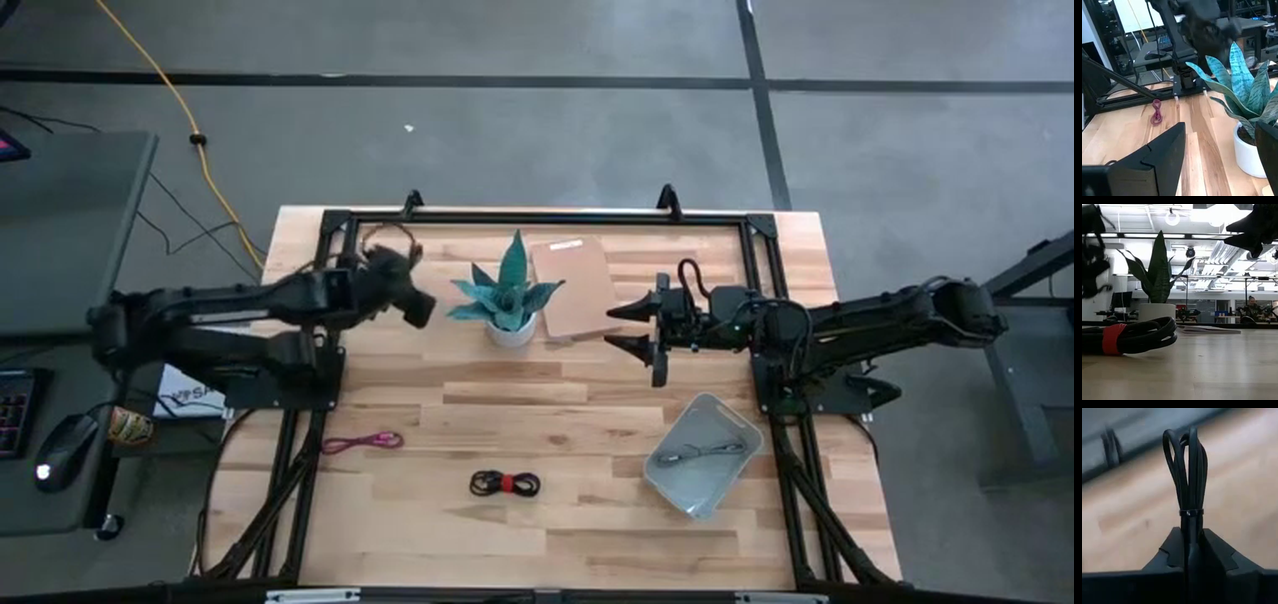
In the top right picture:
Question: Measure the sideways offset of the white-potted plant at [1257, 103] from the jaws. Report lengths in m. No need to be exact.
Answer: right: 0.07 metres

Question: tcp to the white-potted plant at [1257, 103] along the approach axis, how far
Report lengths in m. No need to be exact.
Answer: about 0.16 metres

